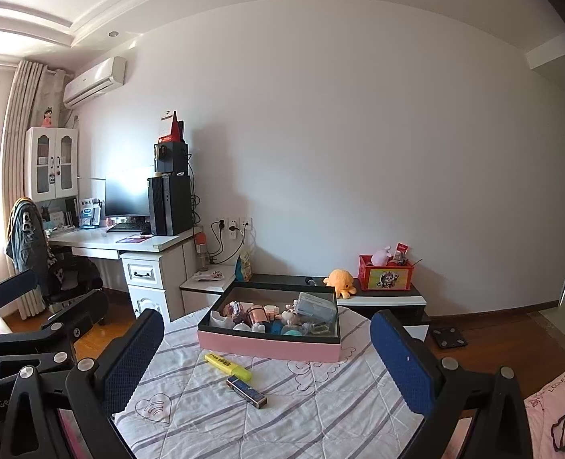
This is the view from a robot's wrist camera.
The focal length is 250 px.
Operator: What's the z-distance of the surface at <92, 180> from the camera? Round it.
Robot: ~181 cm
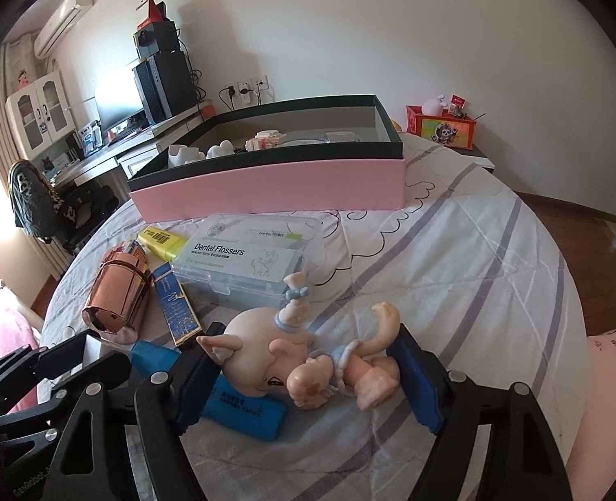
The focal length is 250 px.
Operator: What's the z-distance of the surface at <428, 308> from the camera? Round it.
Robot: ~13 cm
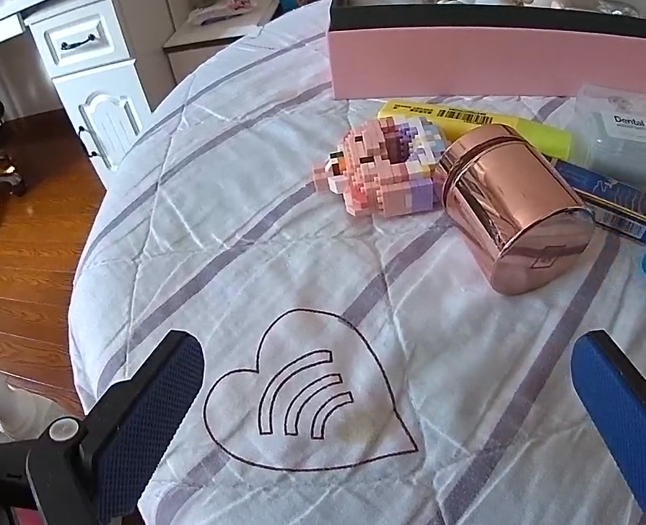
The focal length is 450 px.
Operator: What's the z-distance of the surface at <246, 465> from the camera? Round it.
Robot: ~13 cm
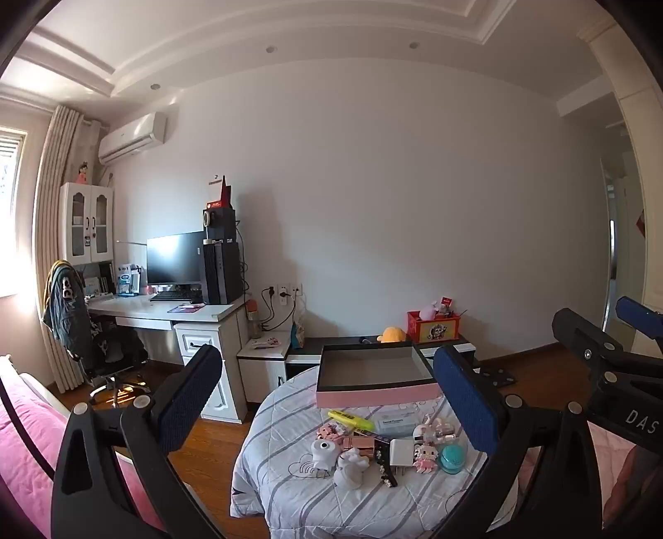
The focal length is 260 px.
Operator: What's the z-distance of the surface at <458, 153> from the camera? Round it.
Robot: ~162 cm
